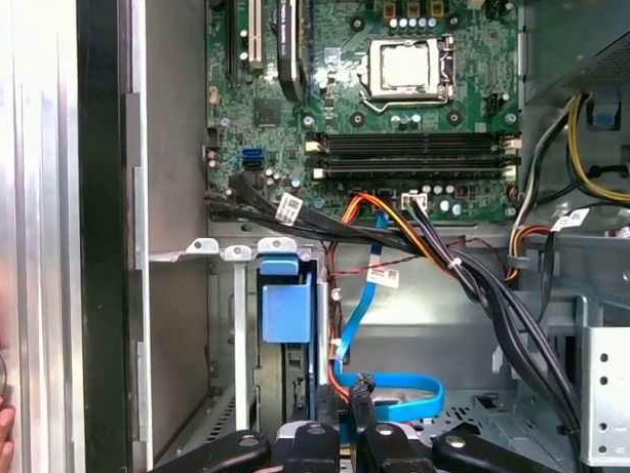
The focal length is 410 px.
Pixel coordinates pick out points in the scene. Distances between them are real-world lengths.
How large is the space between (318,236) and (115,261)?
12.8 centimetres

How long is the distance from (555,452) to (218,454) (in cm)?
25.0

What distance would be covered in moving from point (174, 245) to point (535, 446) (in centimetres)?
26.8

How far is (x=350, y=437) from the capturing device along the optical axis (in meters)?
0.13

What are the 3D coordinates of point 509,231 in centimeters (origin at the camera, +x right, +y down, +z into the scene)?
(15.5, -0.4, 32.2)

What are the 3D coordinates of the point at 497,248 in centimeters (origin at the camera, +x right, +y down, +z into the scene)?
(14.5, 1.0, 32.2)

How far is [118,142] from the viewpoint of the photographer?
169mm

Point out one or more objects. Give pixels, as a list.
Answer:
- blue flat cable (401, 381)

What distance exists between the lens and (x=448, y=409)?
0.32m

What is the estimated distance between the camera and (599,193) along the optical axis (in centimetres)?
27.6

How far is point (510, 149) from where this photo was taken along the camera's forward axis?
306 mm

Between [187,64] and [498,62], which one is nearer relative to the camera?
[187,64]

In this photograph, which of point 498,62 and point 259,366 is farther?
point 498,62

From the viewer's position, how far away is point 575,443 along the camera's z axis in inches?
7.79

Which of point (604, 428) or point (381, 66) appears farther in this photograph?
point (381, 66)

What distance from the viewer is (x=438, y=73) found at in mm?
313

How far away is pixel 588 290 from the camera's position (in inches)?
8.94

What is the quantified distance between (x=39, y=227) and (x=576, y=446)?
0.42 m
